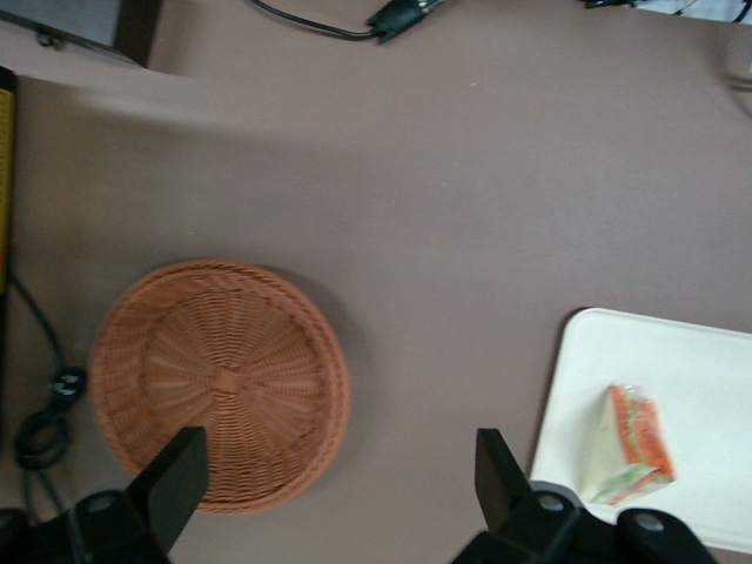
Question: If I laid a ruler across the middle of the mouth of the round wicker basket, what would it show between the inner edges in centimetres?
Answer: 27 centimeters

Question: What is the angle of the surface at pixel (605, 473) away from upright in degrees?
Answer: 6 deg

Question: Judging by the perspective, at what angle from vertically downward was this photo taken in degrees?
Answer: 7 deg

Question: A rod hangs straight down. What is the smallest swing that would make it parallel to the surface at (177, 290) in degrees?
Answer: 35 deg

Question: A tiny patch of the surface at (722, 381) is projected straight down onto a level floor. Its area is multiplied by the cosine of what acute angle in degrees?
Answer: 1 deg

